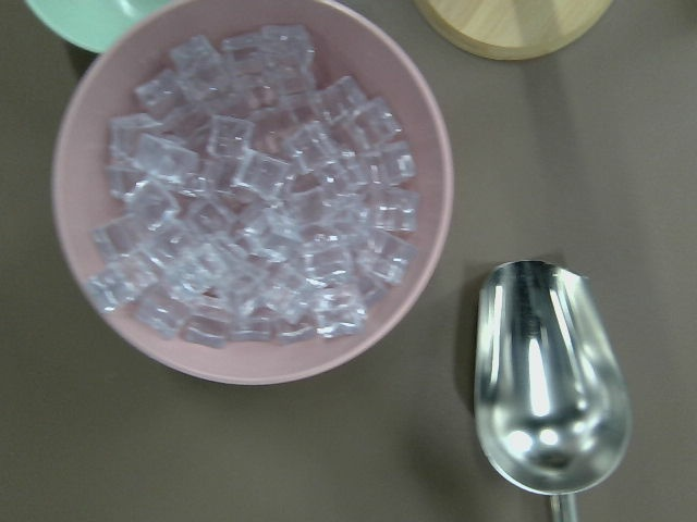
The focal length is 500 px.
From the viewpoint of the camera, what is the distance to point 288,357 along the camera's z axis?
0.278m

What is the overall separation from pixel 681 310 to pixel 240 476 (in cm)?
33.8

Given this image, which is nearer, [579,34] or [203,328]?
[203,328]

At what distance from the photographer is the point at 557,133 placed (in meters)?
0.342

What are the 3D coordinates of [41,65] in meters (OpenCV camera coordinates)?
(-0.208, -0.131, 0.339)

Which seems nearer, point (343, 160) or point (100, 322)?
point (343, 160)

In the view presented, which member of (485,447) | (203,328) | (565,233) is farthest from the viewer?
(565,233)

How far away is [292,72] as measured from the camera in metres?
0.286

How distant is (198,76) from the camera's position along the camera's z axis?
278 millimetres

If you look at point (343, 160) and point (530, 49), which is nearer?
point (343, 160)

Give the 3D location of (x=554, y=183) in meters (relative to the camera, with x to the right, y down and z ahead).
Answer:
(0.141, -0.052, 0.345)

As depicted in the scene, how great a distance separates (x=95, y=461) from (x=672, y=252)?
439 millimetres

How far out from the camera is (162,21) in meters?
0.249

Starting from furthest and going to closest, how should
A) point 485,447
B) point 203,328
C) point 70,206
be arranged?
point 485,447, point 203,328, point 70,206

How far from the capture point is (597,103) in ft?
1.114

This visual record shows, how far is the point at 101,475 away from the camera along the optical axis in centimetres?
36.9

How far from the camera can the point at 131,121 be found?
0.894 ft

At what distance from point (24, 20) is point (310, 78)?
0.681ft

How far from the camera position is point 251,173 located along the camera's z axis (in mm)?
290

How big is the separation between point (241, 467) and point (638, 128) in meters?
0.367

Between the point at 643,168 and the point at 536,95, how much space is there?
0.293 feet

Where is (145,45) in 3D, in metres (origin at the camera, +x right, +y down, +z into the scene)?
(-0.104, -0.110, 0.257)

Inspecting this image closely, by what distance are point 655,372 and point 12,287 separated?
1.512ft
